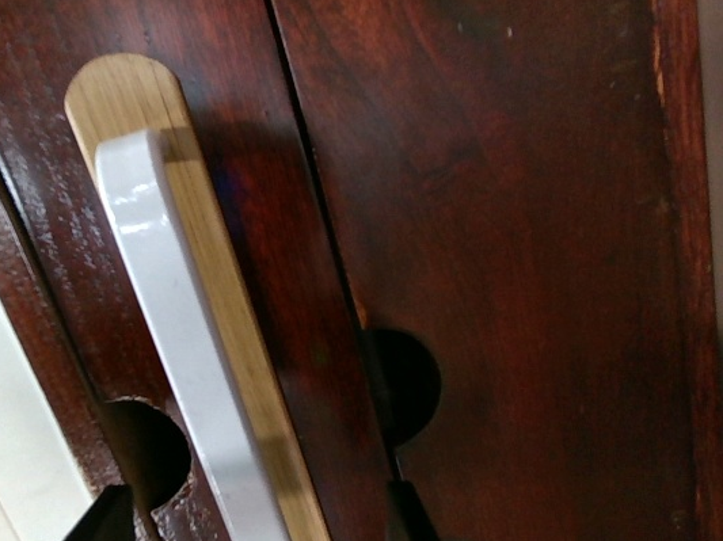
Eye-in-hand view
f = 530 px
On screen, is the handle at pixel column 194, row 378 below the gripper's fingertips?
No.
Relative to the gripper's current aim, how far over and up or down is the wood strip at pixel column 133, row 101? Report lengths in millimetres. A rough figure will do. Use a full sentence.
Aiming the tool tip at the wood strip at pixel column 133, row 101 without moving forward requires 29 mm to the left and 108 mm up.
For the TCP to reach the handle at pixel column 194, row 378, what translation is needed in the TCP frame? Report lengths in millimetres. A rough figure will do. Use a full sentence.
I can touch the handle at pixel column 194, row 378 with my fingertips by moving 11 mm to the left, 41 mm up and 32 mm back.
